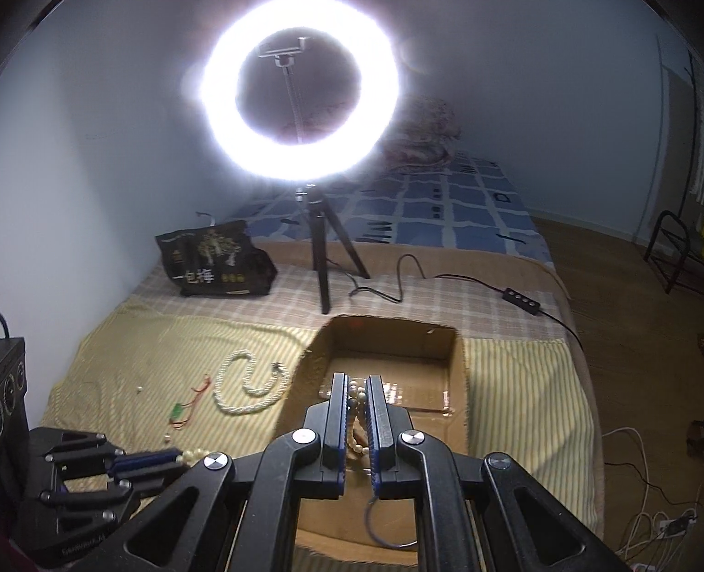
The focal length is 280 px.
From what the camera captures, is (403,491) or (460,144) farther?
(460,144)

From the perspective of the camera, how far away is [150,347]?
42.5 centimetres

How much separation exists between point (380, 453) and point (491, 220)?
2.565ft

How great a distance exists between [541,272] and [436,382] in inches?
14.39

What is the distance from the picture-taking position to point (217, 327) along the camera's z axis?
0.452 meters

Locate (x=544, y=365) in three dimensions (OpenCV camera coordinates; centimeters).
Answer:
(26.6, 10.4, 31.5)

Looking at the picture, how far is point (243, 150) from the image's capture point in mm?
361

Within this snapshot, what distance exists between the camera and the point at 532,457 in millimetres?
226

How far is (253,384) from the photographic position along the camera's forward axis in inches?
14.08

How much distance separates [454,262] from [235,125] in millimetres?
455

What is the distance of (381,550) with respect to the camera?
0.175 metres

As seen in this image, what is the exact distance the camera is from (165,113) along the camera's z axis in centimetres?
58.1

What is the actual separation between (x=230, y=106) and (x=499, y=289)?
0.527m

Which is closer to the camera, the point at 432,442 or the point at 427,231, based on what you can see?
the point at 432,442

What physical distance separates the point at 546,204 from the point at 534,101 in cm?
63.4

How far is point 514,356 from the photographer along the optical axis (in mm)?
338

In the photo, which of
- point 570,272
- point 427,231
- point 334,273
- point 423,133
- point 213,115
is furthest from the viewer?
point 570,272

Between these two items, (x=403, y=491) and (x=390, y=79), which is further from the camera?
(x=390, y=79)

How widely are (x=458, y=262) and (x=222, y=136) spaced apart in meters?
0.474

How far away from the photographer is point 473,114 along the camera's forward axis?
1212 millimetres

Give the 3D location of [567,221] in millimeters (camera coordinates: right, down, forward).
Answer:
(1348, -437, 1373)

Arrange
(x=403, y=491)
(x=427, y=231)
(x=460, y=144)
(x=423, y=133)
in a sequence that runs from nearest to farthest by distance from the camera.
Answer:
(x=403, y=491)
(x=427, y=231)
(x=423, y=133)
(x=460, y=144)

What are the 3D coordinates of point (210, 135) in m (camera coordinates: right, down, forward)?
(-0.476, -0.524, 0.781)
